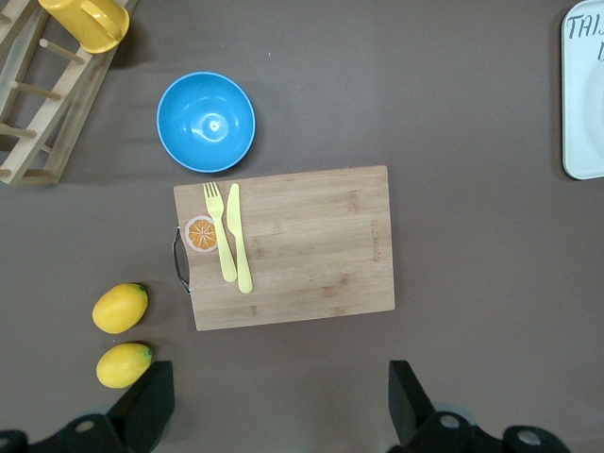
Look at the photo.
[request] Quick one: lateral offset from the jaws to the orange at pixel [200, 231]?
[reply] From here, 15.1cm left.
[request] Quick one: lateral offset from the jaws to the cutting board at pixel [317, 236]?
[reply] From here, 2.9cm right.
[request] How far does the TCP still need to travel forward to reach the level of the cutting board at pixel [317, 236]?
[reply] 41.3cm in the pointing direction.
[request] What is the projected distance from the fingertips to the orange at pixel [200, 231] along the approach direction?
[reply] 39.9cm ahead.
